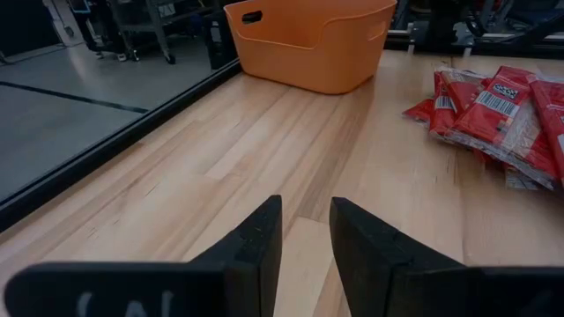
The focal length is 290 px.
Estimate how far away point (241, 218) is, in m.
0.27
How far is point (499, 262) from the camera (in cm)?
21.4
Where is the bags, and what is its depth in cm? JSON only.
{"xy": [493, 100], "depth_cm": 30.6}
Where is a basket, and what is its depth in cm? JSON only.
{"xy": [307, 40], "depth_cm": 63.5}
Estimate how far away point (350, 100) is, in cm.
44.7
